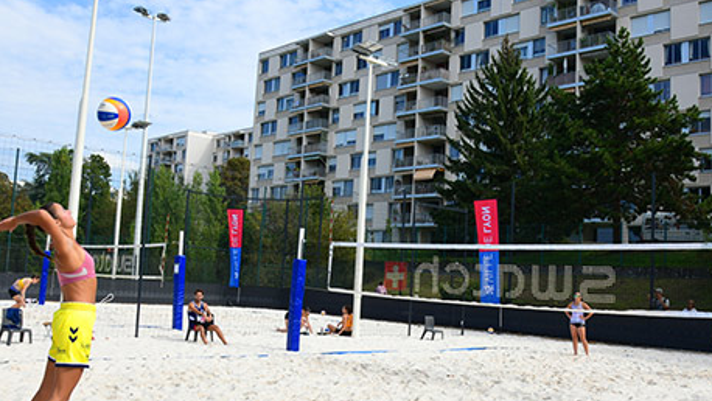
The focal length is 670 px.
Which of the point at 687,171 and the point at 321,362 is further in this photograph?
the point at 687,171

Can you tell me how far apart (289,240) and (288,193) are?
79.9 ft

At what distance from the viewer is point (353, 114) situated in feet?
189

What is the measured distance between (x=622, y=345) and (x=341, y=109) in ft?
143

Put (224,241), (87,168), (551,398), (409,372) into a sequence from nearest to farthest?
(551,398) < (409,372) < (87,168) < (224,241)

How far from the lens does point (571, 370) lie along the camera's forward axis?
11.6 meters

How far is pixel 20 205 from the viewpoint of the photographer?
3919cm

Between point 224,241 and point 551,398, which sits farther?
point 224,241

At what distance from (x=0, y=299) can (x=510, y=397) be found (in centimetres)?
2073

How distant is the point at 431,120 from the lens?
52.8 m

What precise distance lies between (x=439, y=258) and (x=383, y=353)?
1369 cm

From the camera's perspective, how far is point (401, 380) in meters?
9.58

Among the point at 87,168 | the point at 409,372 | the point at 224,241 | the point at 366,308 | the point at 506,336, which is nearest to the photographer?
the point at 409,372

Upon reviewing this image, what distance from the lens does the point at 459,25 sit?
5064 centimetres

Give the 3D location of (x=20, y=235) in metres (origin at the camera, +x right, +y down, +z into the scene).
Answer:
(-14.24, 1.49, 28.73)

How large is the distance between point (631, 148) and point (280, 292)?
16777 millimetres

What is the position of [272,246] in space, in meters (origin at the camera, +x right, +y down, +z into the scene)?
(-4.16, 2.30, 33.62)

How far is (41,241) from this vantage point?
24.6 m

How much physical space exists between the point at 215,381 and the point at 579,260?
56.8 ft

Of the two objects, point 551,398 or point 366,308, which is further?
point 366,308

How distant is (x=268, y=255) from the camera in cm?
3228

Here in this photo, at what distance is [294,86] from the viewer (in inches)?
2478

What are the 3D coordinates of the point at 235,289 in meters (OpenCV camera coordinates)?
(-4.81, 3.58, 26.82)
